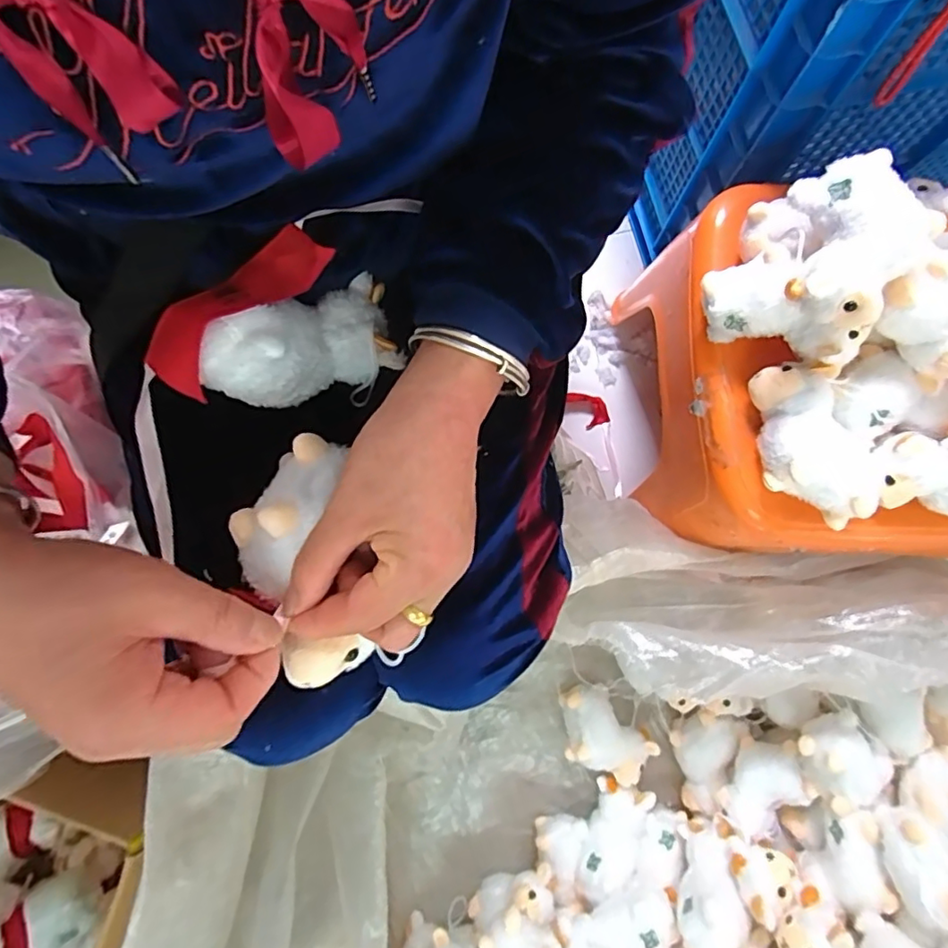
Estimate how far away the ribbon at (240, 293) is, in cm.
30.9
